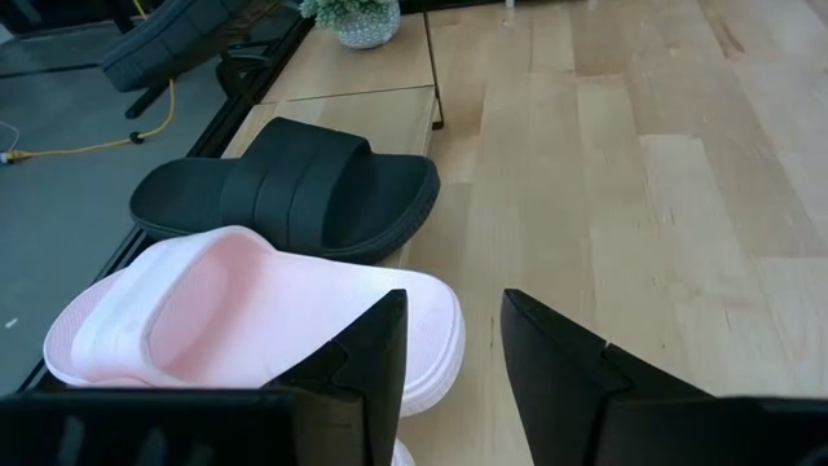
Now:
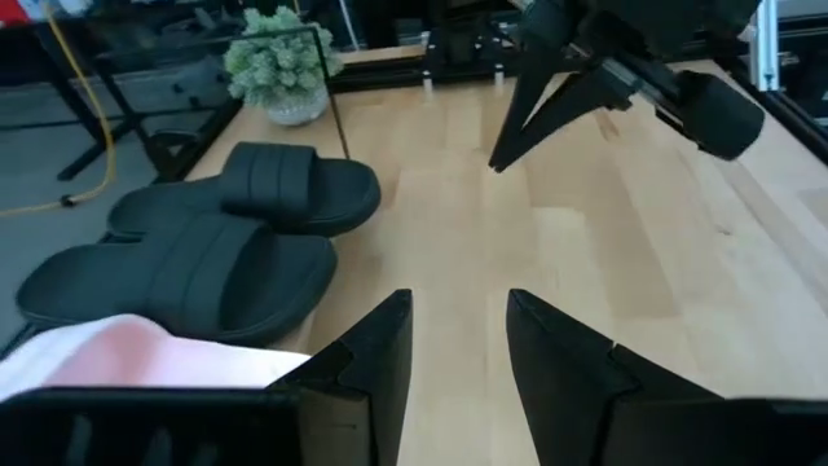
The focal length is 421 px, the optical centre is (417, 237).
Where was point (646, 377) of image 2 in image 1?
on the gripper
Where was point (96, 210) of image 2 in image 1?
[163, 145]
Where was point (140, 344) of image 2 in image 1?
[247, 259]
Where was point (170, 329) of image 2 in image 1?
[275, 244]
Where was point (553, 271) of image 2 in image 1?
[666, 202]
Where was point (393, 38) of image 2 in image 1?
out of view
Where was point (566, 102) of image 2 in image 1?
moved
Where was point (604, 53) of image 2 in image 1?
out of view
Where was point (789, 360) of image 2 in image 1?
out of view
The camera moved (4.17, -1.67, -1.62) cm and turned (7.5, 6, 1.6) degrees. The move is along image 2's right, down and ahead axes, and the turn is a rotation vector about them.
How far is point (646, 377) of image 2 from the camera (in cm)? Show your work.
In image 1: it moves with the camera, so can't triangulate
Depth: about 6.3 cm
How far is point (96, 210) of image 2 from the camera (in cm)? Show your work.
In image 1: (163, 145)
Lens distortion: small
Without the rotation = (163, 145) rotated by (-7.5, -6, -1.6) degrees = (103, 205)
Parallax in x = 103 - 96 = 7 px, too small to triangulate
Depth: about 218.8 cm
